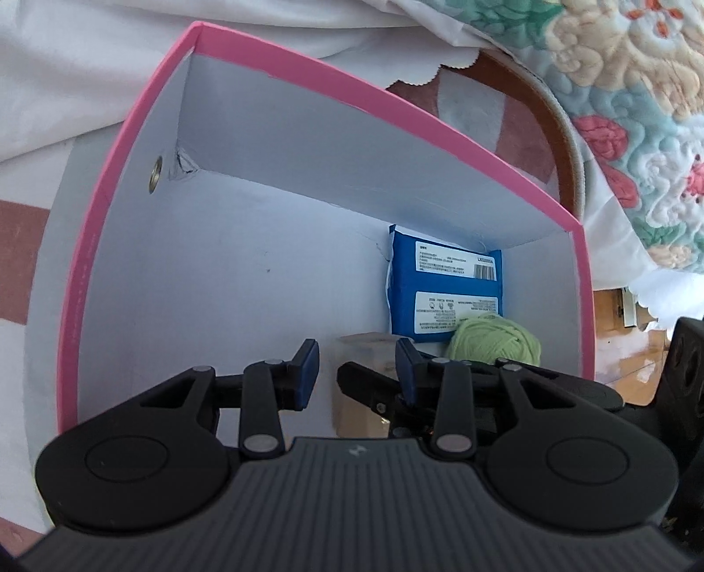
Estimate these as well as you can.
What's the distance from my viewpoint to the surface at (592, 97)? 150 millimetres
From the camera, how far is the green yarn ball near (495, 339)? 206 millimetres
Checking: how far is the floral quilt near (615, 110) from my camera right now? 146 millimetres
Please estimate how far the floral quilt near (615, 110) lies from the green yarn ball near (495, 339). 182 millimetres
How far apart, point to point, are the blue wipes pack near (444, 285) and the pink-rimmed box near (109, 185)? 224 millimetres
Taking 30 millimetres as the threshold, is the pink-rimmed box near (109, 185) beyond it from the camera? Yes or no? yes
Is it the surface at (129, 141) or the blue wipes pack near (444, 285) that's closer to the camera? the surface at (129, 141)
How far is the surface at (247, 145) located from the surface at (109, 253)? 103 millimetres
